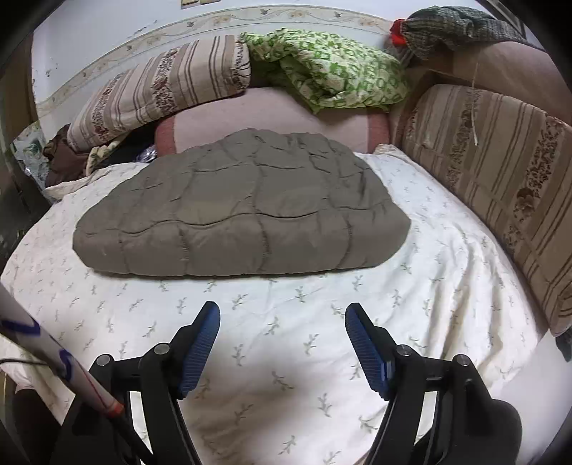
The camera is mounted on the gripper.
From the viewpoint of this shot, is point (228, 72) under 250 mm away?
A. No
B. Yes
A
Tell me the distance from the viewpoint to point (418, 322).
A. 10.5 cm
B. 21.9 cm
B
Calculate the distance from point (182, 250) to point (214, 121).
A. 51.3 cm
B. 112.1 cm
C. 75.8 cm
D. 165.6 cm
A
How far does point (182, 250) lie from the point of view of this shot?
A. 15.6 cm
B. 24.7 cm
B
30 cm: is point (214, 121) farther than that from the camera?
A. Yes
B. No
A
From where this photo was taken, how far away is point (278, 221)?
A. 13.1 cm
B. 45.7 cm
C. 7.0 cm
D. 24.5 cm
D
